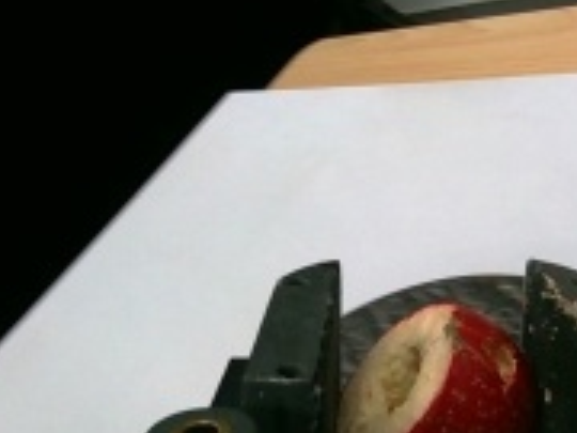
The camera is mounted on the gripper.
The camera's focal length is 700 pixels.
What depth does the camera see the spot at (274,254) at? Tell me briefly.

From the lens, the spot at (274,254) is about 15.9 in away.

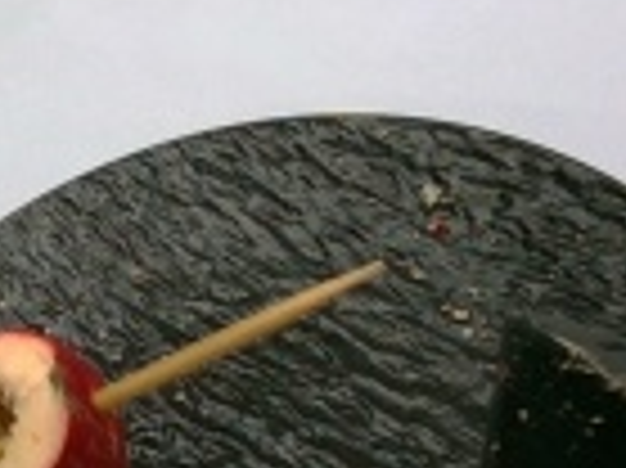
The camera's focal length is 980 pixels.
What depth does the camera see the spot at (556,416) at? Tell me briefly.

From the lens, the spot at (556,416) is about 3.8 in away.

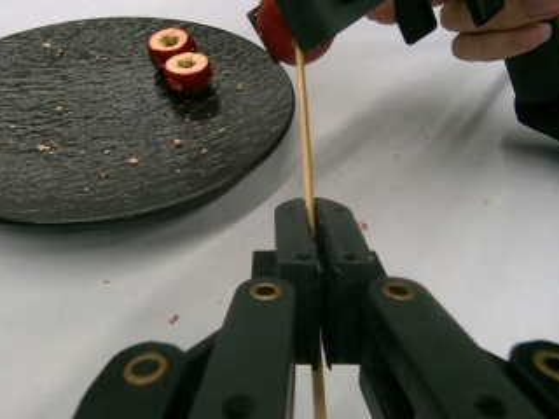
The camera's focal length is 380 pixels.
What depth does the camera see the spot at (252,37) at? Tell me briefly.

From the lens, the spot at (252,37) is about 13.0 in away.

